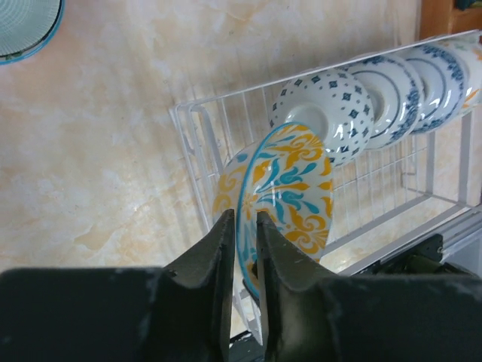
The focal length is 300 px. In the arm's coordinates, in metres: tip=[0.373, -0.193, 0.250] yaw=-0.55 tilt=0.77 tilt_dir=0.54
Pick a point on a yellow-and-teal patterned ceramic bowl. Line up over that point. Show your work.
Yellow-and-teal patterned ceramic bowl: at (290, 188)
Going straight down, the gripper lands at: (171, 162)
Offset right in the picture ≈ 0.063 m
Offset up in the picture ≈ -0.004 m
Picture right, in the arm's axes = (cos(yaw), sin(yaw)) = (cos(-0.55), sin(-0.55)) = (0.853, -0.523)
Picture up, in the arm's axes = (-sin(yaw), cos(yaw)) = (0.523, 0.853)
Move = offset right · picture right + offset up · picture up = 0.063 · (0.853, -0.523) + (-0.004) · (0.523, 0.853) = (0.052, -0.036) m
Target = tip + move = (0.373, -0.193) + (0.052, -0.036) = (0.425, -0.229) m
Length of the move = √(0.052² + (-0.036)²) = 0.063 m
Lined up already (within 0.02 m)? 0.063 ≥ 0.02, so no
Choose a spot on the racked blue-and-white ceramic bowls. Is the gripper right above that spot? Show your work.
Racked blue-and-white ceramic bowls: at (376, 90)
Going straight down, the gripper lands at: (171, 162)
Offset right in the picture ≈ 0.199 m
Offset up in the picture ≈ 0.079 m
Picture right, in the arm's axes = (cos(yaw), sin(yaw)) = (cos(-0.55), sin(-0.55)) = (0.853, -0.523)
Picture up, in the arm's axes = (-sin(yaw), cos(yaw)) = (0.523, 0.853)
Move = offset right · picture right + offset up · picture up = 0.199 · (0.853, -0.523) + 0.079 · (0.523, 0.853) = (0.211, -0.037) m
Target = tip + move = (0.373, -0.193) + (0.211, -0.037) = (0.584, -0.230) m
Length of the move = √(0.211² + (-0.037)²) = 0.214 m
Lined up (within 0.02 m)? 0.214 ≥ 0.02, so no
